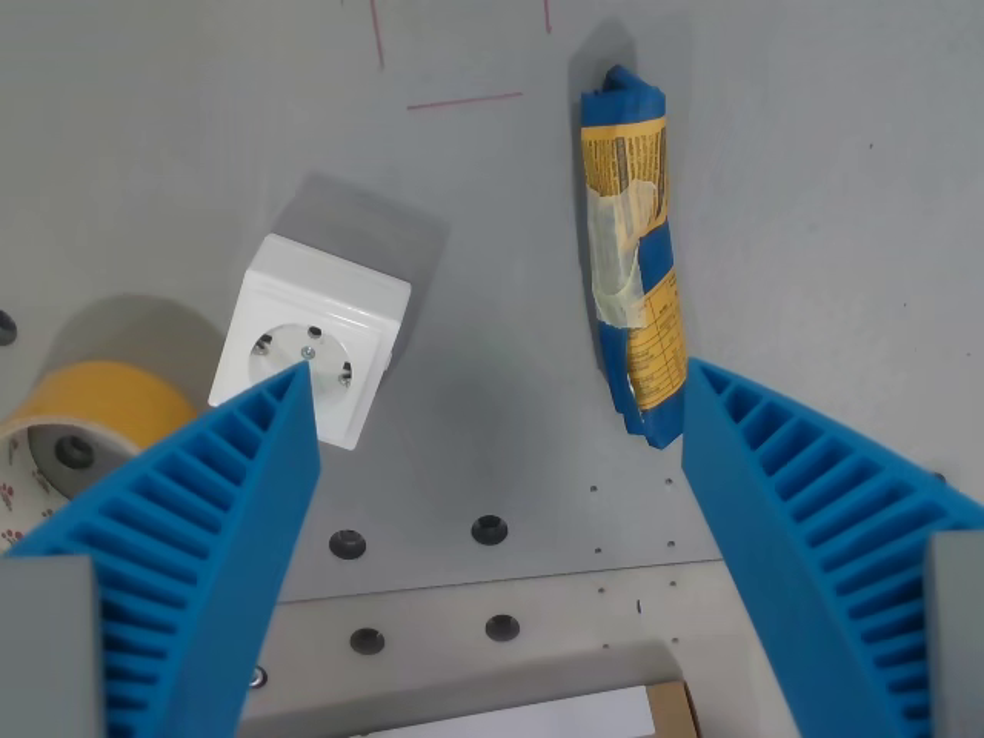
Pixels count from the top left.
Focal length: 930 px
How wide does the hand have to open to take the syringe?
I can't see the syringe here.

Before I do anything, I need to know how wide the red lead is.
I can't see the red lead here.

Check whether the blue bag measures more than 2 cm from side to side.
yes

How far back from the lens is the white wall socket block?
37.3 cm

